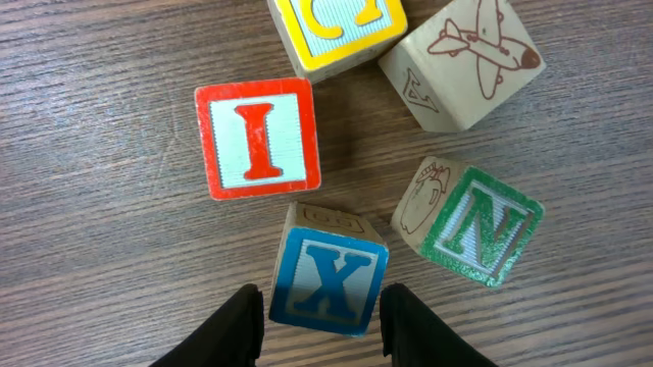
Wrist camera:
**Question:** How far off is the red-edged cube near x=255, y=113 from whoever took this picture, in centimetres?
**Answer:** about 8.5 cm

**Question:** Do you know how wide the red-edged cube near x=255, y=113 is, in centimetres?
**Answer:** about 2.9 cm

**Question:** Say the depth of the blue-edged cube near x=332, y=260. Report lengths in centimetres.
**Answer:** about 9.2 cm

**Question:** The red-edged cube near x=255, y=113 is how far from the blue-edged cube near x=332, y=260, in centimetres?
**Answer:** about 4.5 cm

